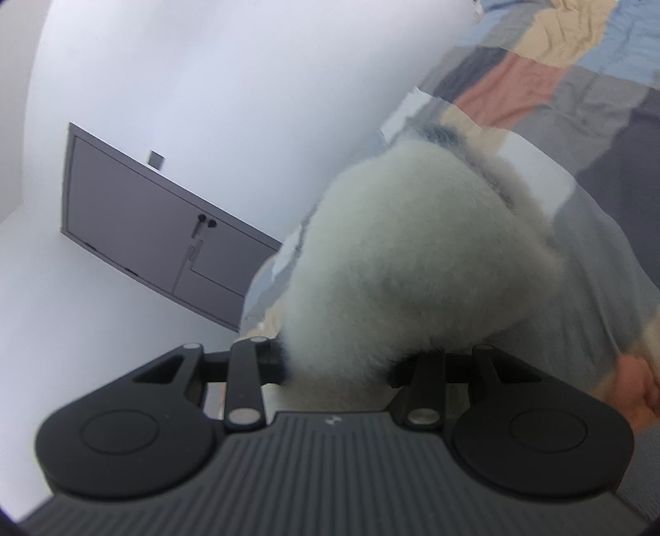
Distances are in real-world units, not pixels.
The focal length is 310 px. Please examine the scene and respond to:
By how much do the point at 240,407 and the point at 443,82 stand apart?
77.1 centimetres

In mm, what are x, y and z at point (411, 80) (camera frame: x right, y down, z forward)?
(340, -798, 1176)

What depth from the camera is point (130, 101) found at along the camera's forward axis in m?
1.166

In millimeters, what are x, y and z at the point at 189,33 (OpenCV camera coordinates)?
(-663, -1032, 1005)

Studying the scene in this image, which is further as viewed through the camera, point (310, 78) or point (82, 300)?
point (82, 300)

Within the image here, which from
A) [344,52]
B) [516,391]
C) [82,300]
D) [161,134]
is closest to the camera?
[516,391]

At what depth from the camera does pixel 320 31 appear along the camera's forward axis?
3.472 feet

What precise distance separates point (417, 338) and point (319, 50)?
1.382m

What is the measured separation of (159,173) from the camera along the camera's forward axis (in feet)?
4.703

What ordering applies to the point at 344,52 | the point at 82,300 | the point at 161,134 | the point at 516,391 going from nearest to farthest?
the point at 516,391 < the point at 344,52 < the point at 161,134 < the point at 82,300

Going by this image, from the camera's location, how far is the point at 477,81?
489 mm

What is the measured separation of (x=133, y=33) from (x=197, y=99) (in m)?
0.541

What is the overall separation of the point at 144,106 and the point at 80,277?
52.88 inches

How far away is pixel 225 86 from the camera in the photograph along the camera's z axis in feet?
3.900

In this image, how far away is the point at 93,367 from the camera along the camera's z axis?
1.417 meters

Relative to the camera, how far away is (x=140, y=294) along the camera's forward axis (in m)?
1.917

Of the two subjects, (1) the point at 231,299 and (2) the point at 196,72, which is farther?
(1) the point at 231,299

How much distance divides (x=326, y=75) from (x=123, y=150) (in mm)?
1159

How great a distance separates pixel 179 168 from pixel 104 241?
3.010 ft

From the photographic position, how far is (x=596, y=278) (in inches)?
7.80

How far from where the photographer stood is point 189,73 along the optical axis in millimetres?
1129

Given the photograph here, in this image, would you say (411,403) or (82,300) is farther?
(82,300)

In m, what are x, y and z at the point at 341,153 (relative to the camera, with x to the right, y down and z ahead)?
(0.033, -0.502, 1.397)
